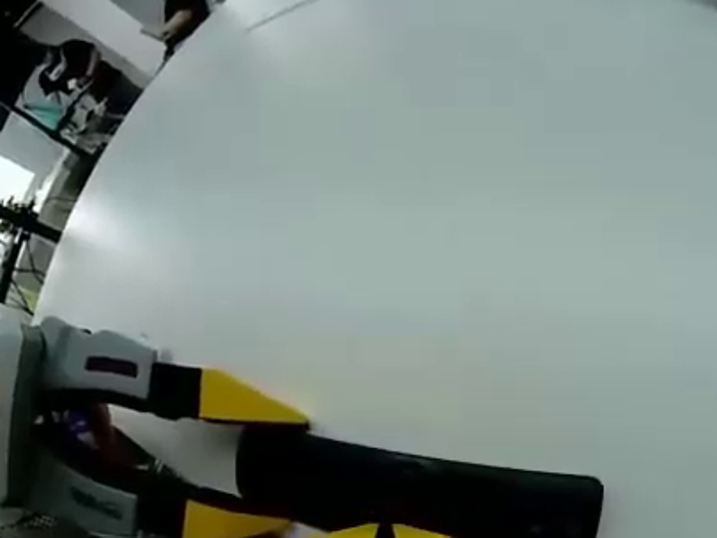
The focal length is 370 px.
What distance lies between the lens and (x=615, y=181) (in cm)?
13.6

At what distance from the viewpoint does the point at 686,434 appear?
0.272ft

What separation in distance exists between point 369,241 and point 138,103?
837 millimetres

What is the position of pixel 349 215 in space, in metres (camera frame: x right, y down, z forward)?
(-0.005, -0.029, 0.198)

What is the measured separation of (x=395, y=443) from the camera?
13.4cm

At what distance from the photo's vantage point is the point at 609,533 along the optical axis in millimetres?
81

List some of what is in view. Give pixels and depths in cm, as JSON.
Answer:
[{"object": "remote", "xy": [431, 498], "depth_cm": 10.3}]

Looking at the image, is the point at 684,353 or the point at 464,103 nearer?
the point at 684,353

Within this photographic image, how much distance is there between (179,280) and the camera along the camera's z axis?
10.11 inches

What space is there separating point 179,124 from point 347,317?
40.7cm

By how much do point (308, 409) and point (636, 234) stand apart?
0.162 metres

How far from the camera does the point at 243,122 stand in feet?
1.042

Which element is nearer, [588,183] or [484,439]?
[484,439]

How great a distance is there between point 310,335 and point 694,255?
0.178 meters

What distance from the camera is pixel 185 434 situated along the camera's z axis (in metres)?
0.188

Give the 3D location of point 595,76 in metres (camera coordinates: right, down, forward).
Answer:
(0.131, -0.120, 0.164)

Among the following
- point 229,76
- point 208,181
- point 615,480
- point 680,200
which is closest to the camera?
point 615,480

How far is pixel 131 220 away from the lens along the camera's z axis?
0.371 m
